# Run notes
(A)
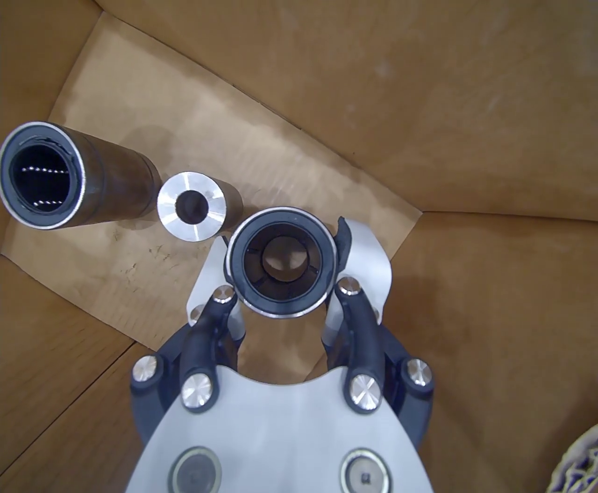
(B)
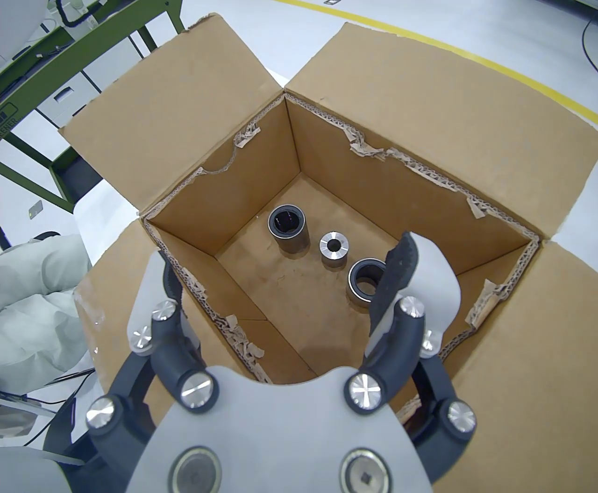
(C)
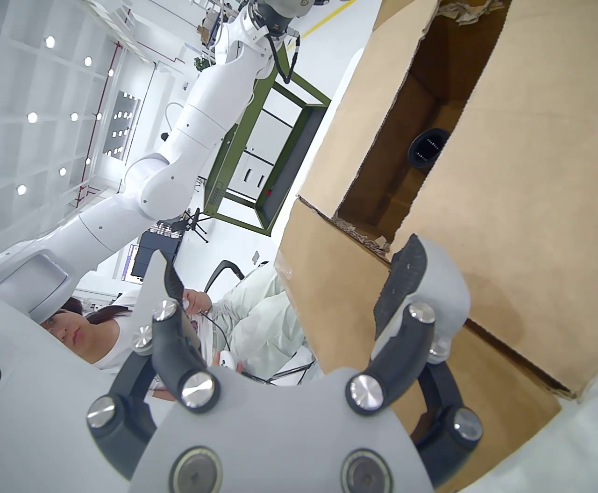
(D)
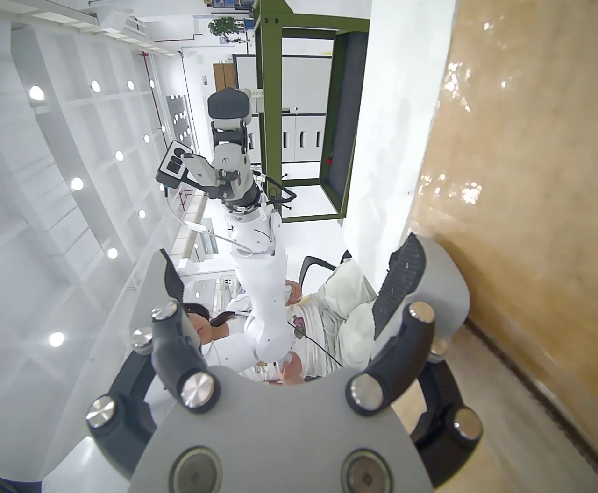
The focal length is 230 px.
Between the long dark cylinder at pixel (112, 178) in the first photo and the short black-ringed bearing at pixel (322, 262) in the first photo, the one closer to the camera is the short black-ringed bearing.
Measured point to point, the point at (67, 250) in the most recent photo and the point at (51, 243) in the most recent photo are 30.2 cm apart.
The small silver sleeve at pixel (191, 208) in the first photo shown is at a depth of 12.6 cm.
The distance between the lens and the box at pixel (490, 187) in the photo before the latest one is 11.8 cm.
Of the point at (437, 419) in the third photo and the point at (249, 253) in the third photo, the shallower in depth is the point at (437, 419) in the third photo.
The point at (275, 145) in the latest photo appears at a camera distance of 69.0 cm.
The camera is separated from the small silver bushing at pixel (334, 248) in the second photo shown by 30.5 cm.
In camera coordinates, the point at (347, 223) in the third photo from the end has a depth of 35.2 cm.
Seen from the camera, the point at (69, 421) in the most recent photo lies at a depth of 288.9 cm.
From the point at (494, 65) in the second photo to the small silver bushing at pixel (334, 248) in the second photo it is 190.8 cm.
